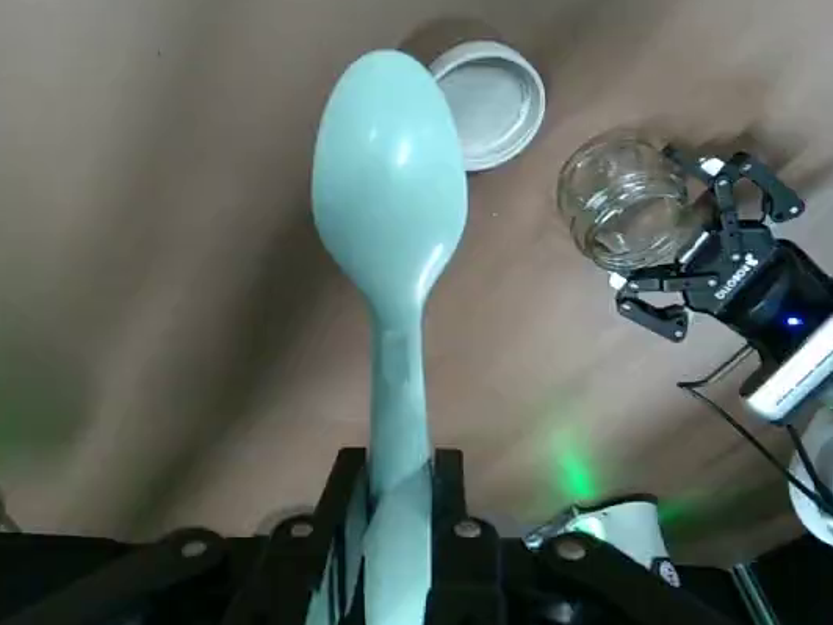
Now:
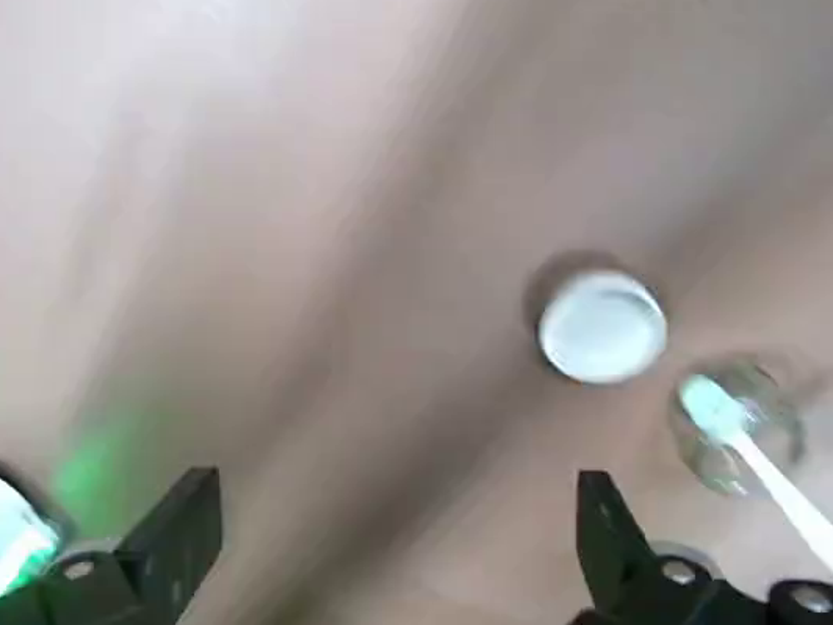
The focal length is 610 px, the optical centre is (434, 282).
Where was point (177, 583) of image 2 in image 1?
on the gripper
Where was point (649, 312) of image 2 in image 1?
[527, 84]
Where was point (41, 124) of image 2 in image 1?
out of view
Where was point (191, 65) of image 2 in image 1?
out of view
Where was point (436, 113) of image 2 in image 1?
out of view
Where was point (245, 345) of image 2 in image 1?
[49, 169]
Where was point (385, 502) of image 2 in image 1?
[260, 335]
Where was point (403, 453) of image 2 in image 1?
[271, 279]
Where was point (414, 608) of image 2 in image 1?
[307, 437]
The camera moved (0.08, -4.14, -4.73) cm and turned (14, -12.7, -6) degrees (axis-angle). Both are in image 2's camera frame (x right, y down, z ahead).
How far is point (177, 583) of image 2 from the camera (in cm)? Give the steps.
Match in image 1: it moves with the camera, so can't triangulate
Depth: about 11.8 cm
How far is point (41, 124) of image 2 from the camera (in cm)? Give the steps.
Match in image 1: out of view, so can't triangulate
Depth: about 38.3 cm
